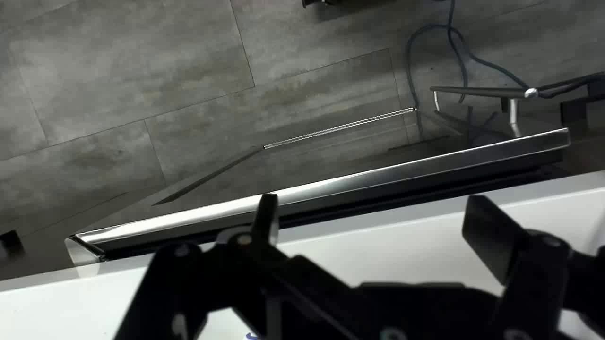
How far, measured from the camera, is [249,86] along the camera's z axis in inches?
53.37

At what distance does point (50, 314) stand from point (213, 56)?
110.7 centimetres

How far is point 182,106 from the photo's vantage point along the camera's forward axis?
4.673ft

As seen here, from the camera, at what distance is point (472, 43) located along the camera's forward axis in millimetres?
1223

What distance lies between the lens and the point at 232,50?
1340mm

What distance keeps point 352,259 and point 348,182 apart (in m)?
0.087

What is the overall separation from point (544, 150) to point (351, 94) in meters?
1.004

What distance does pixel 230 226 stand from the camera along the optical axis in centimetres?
41.6

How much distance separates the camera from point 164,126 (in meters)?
1.461

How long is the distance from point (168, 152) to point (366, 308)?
1.536 m

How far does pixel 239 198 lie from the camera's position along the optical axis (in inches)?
16.44

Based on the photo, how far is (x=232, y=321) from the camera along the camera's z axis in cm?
39.4

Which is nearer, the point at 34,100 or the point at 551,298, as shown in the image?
the point at 551,298

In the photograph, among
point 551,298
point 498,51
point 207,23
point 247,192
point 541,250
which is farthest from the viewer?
point 207,23

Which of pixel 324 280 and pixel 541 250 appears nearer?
pixel 324 280

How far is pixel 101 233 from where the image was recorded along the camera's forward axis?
1.491 ft

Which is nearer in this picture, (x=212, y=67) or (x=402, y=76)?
(x=402, y=76)

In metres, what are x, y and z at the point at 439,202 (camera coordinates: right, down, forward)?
(0.134, 0.031, 0.347)

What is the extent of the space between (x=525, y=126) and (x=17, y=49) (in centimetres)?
193.2

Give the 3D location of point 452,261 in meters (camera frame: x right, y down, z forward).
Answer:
(0.136, 0.083, 0.321)

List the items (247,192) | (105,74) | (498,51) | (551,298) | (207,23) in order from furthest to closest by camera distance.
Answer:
(105,74) > (207,23) > (498,51) > (247,192) > (551,298)

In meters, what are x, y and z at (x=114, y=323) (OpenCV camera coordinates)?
(-0.237, 0.188, 0.430)

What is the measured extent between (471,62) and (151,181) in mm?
1375
